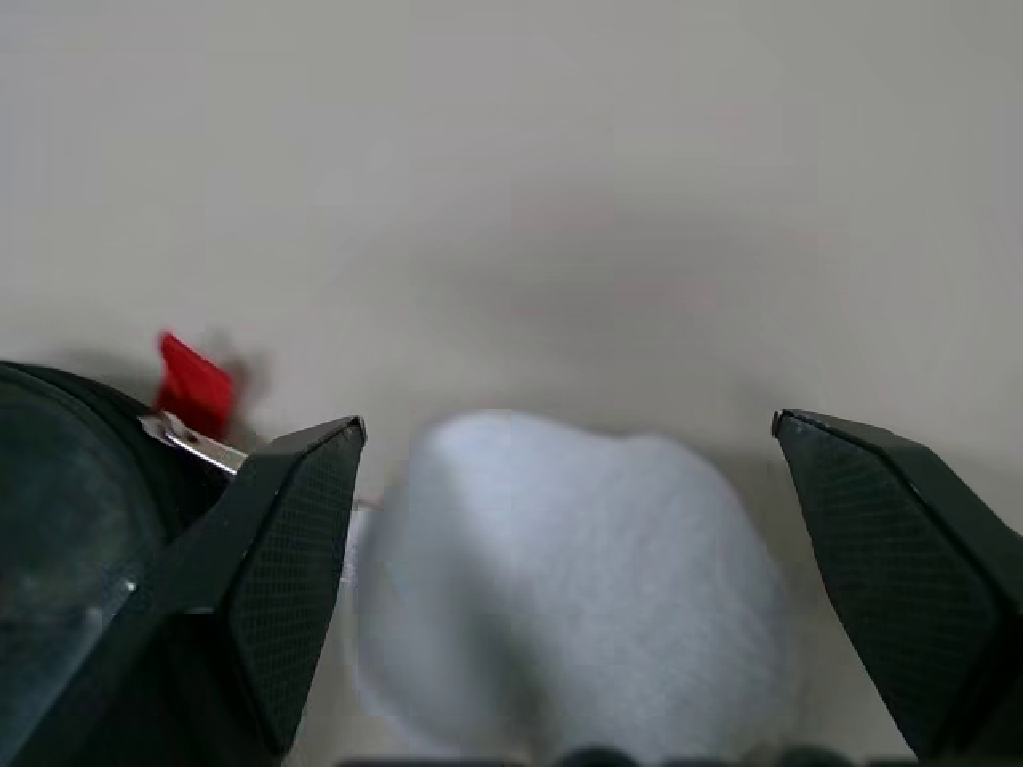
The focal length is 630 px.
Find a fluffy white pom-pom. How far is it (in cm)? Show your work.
Position in the image: (568, 582)
Opposite edges: (353, 584), (783, 591)
Span in pixels = sqrt((783 - 353)**2 + (591 - 584)**2) = 430 px
Actual span ~ 6.6 cm
Distance from the camera = focal length * actual span / span in pixels = 630 * 6.6 / 430 = 9.7 cm
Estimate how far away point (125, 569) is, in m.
0.11
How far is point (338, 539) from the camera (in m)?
0.09
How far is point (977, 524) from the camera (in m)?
0.07
